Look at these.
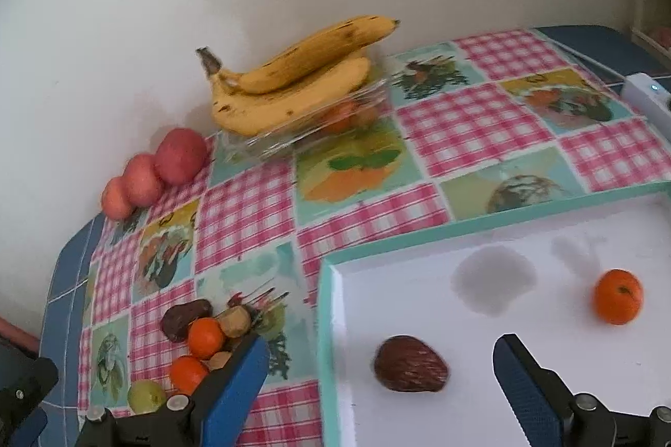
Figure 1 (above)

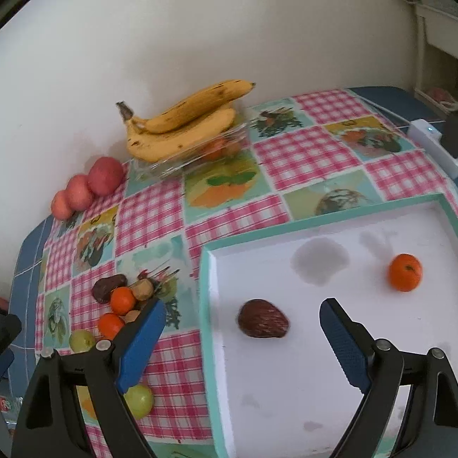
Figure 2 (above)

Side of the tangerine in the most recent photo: right.
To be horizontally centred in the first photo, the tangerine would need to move left.
